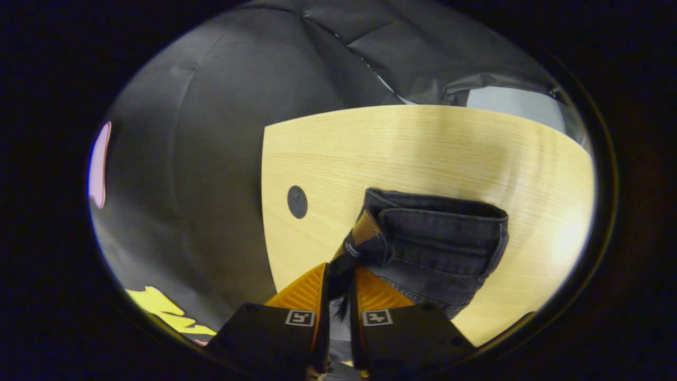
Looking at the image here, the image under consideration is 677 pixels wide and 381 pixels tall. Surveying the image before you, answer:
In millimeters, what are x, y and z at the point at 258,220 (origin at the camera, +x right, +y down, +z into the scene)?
(-201, 74, 387)

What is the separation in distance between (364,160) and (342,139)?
0.149ft

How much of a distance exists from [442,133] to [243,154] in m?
0.354

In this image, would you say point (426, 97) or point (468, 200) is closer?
point (468, 200)

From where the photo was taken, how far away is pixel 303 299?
0.260 ft

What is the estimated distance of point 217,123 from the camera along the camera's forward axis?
0.784 feet

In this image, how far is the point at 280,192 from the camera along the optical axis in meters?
0.320

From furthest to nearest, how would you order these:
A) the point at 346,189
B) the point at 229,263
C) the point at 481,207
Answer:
the point at 229,263
the point at 346,189
the point at 481,207

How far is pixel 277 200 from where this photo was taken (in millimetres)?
331

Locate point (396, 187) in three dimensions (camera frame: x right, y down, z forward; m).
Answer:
(0.061, -0.009, 0.173)

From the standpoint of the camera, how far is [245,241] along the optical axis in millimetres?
366

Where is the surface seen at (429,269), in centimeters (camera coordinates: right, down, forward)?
(8.5, 7.9, 12.8)

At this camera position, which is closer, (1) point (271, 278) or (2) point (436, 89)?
(1) point (271, 278)

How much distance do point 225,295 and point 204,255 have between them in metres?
0.173

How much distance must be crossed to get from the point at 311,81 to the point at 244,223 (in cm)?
42.2

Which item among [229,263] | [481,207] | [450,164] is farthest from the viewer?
[229,263]

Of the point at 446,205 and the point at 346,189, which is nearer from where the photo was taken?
the point at 446,205

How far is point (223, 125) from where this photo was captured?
9.83 inches

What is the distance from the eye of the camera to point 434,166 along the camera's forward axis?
0.146 metres

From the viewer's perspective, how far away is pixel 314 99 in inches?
13.84

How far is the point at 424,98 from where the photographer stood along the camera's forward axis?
2.055 ft

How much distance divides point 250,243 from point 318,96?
1.494 feet

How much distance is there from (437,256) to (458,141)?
0.405ft
